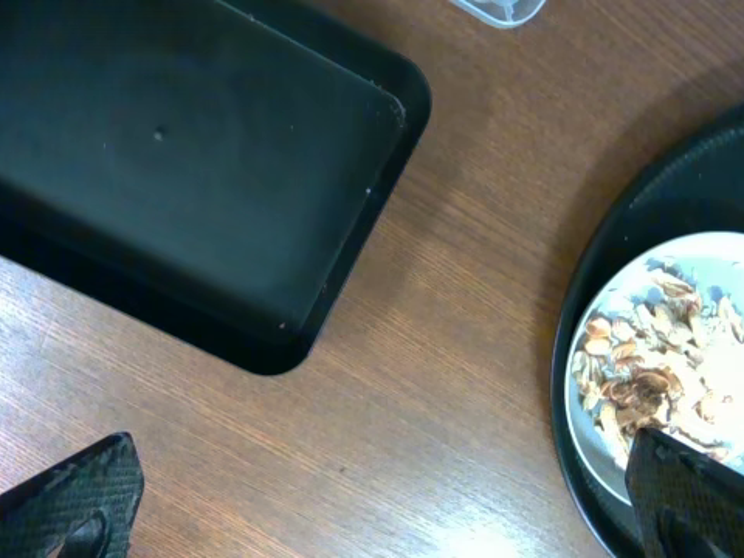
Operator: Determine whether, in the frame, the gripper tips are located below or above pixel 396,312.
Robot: Below.
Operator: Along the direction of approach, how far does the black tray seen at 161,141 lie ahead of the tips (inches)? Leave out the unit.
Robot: 8.9
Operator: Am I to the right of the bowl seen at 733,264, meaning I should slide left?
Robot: No.
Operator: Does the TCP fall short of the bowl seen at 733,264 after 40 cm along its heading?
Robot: No.
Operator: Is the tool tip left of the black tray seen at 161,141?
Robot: No.
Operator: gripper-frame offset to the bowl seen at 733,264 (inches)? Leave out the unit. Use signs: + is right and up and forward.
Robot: 8.8, -2.4, 8.8
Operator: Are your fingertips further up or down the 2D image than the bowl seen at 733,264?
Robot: Down.
